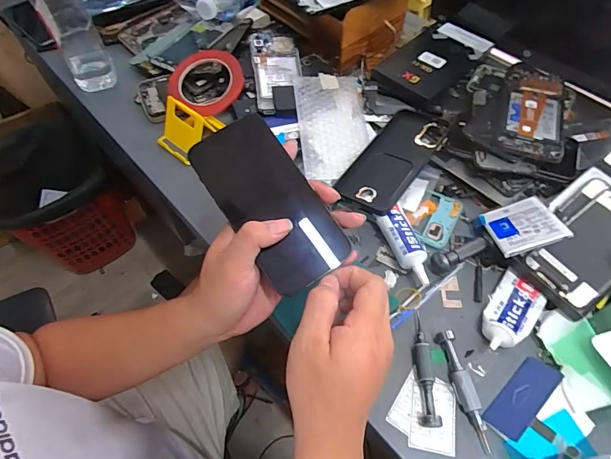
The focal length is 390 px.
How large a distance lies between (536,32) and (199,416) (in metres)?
0.751

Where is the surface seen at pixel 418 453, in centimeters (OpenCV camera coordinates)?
(9.9, 19.7, 34.7)

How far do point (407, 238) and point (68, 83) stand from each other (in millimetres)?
578

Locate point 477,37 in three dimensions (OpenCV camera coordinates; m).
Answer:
(0.257, -0.285, 0.586)

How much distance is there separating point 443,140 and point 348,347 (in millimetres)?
323

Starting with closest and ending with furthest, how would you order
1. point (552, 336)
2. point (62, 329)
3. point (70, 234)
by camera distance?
point (552, 336) → point (62, 329) → point (70, 234)

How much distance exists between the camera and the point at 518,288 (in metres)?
0.416

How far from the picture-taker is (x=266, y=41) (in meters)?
0.610

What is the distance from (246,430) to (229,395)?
1.469 ft

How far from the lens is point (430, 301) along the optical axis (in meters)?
0.421

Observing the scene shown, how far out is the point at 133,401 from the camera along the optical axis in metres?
0.566

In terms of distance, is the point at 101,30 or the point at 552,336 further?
the point at 101,30

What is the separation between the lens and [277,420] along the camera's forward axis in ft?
3.370

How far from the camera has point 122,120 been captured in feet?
1.964

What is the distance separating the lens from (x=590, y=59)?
0.539 metres

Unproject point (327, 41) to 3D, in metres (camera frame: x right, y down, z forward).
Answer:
(0.037, -0.314, 0.658)

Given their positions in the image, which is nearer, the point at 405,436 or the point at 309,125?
the point at 405,436

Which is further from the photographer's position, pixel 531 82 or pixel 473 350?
pixel 531 82

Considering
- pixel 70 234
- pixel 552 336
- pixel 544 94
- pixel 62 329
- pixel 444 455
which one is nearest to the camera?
pixel 444 455

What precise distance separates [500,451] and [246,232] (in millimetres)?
292

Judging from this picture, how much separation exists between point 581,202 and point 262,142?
14.21 inches

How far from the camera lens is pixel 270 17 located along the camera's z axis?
0.682 m

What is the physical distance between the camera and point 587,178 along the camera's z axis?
45.4 cm
